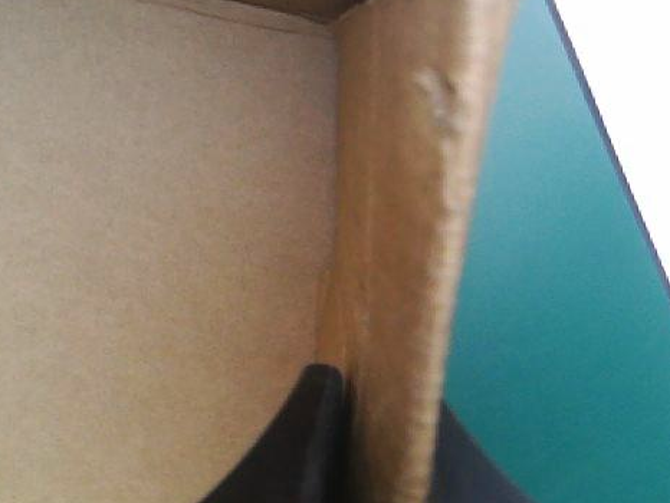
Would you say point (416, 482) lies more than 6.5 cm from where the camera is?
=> Yes.
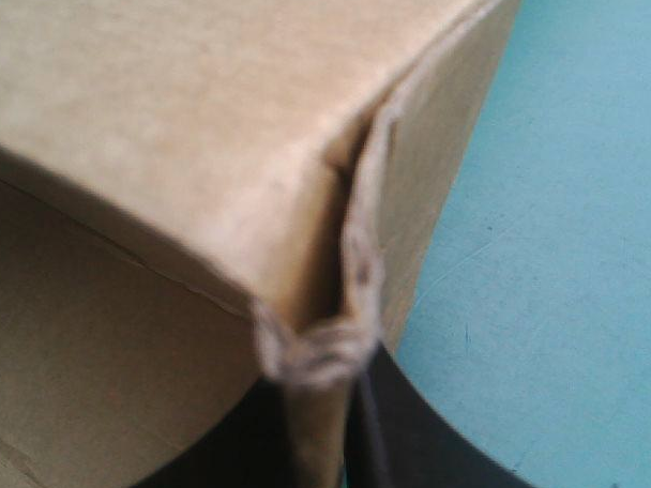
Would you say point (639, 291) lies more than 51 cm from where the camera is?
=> No.
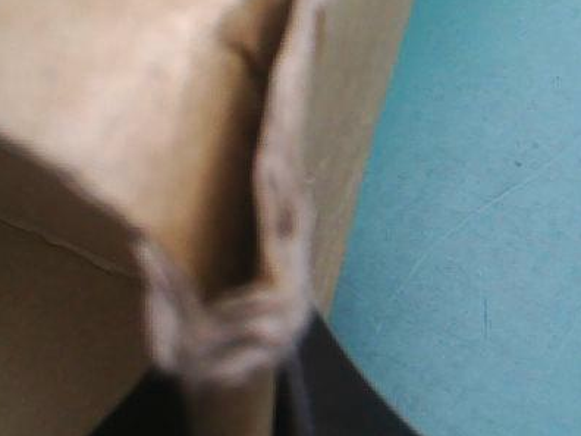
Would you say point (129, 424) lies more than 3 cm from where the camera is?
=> Yes.
